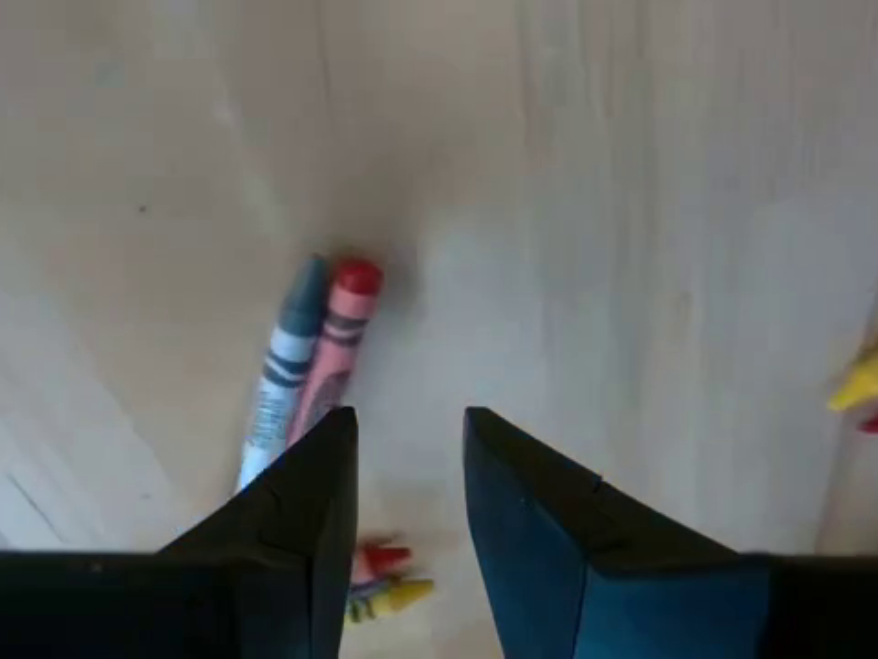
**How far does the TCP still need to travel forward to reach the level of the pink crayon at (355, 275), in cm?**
~0.7 cm

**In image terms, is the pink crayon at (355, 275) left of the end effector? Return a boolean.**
true

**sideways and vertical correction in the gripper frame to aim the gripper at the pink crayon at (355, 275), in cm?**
1.1 cm left, 2.9 cm up

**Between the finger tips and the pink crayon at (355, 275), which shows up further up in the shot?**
the pink crayon at (355, 275)

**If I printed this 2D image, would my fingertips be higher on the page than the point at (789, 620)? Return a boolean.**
true

